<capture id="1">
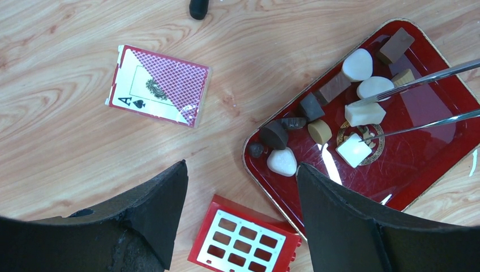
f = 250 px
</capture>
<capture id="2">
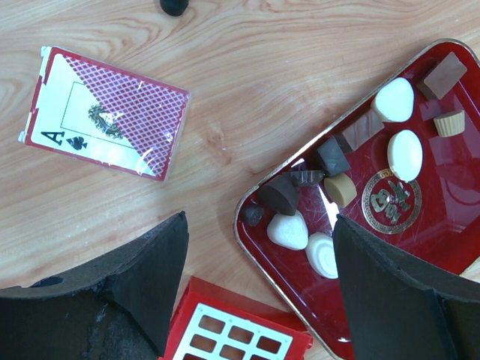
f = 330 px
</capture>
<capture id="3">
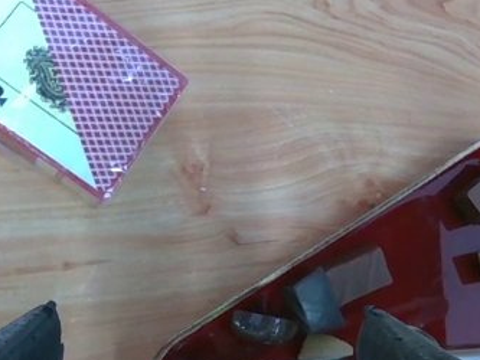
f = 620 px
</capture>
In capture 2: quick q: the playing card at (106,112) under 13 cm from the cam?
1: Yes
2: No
2
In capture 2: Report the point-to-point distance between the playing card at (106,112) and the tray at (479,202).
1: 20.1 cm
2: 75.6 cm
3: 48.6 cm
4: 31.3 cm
4
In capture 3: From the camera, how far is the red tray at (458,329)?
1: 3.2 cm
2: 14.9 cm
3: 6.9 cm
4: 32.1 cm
4
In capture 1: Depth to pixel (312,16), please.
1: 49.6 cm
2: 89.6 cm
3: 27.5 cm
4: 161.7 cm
3
